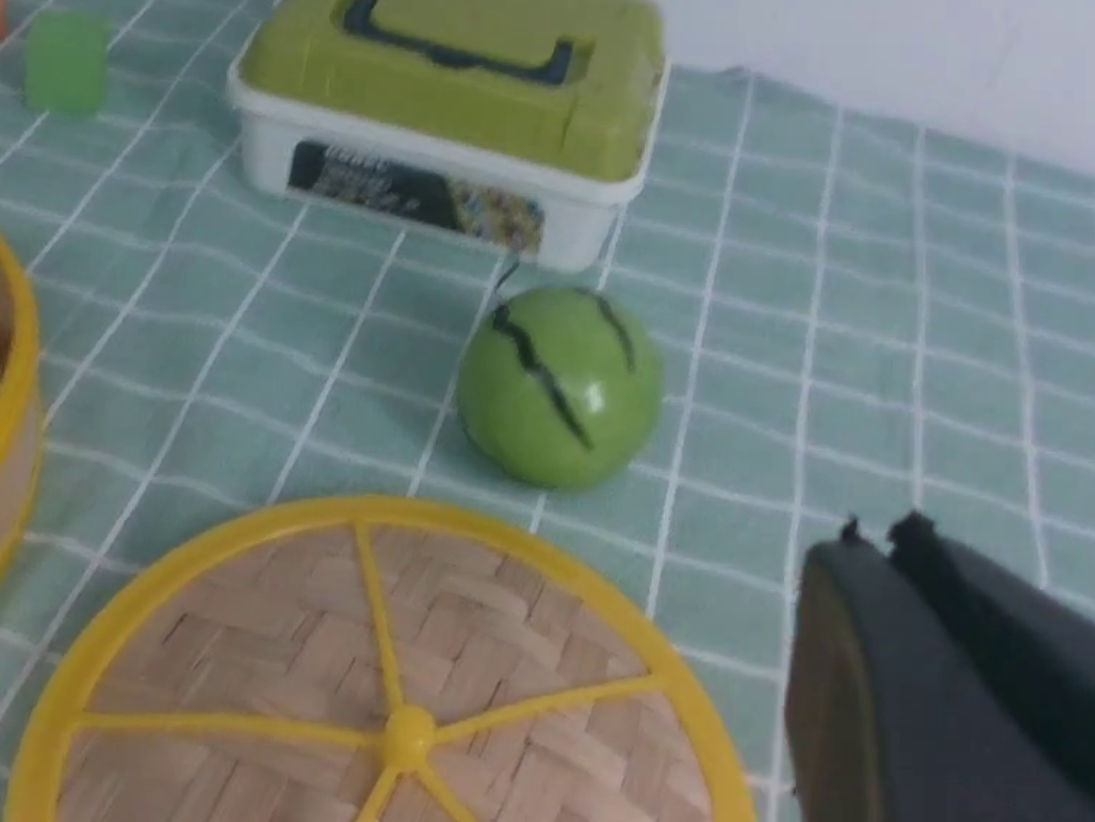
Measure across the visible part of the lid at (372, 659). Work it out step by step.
Real size ≈ 20.7 cm
Opposite edges: (63, 659), (681, 659)
Apparent size = 681 - 63 = 618 px
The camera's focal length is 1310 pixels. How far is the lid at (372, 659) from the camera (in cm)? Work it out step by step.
Distance = focal length * real size / apparent size = 1310 * 20.7 / 618 = 43.9 cm
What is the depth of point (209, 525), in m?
0.494
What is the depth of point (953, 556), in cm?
10.3
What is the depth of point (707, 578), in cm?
50.3
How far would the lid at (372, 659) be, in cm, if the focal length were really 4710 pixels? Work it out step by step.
Distance = focal length * real size / apparent size = 4710 * 20.7 / 618 = 157.8 cm
